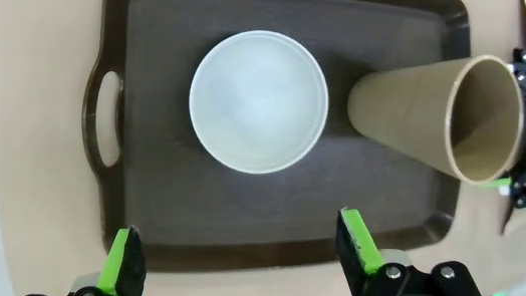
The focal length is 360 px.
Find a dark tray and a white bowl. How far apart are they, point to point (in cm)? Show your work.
Dark tray: pixel (206, 216), depth ~ 34.5 cm
White bowl: pixel (259, 90), depth ~ 33.6 cm
Difference across the image ~ 13.3 cm
Depth difference = 34.5 - 33.6 = 0.9 cm
Straight-line distance = sqrt(difference across the image**2 + depth difference**2) = sqrt(13.3**2 + 0.9**2) = 13.3 cm
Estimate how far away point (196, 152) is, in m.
0.340
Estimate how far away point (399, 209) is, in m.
0.405
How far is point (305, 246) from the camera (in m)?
0.367
